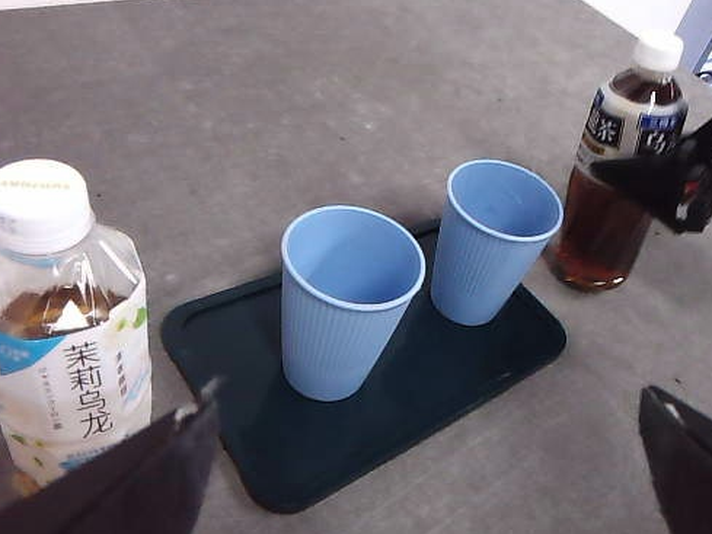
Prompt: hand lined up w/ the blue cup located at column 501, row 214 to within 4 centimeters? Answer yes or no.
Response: no

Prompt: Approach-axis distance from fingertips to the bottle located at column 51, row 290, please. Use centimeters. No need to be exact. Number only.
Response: 11

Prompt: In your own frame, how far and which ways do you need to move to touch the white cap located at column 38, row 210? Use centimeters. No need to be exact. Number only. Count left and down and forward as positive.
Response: [13, -1, 10]

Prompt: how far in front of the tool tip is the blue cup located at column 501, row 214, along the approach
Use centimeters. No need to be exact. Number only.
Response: 37

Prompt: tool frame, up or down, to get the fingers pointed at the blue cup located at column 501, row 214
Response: down

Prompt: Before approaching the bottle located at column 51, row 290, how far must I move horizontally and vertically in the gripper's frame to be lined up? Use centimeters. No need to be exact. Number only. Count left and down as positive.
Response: [13, 2]

